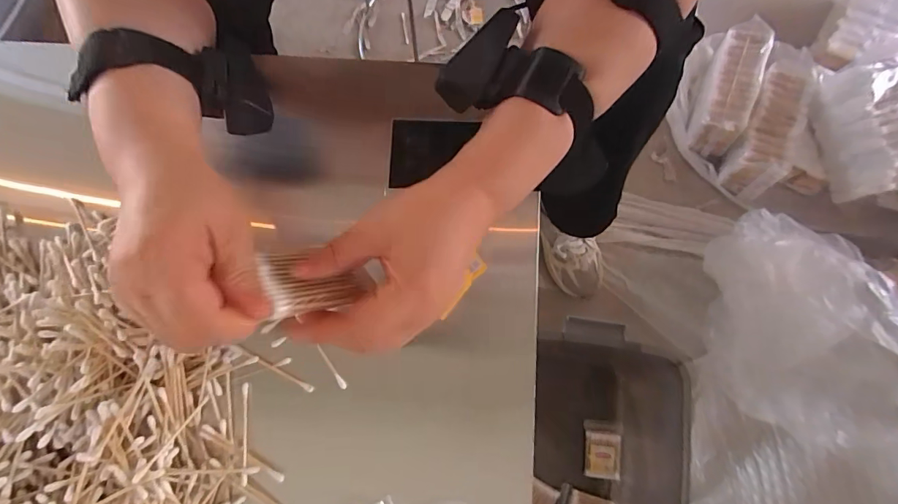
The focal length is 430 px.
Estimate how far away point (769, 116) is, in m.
0.752
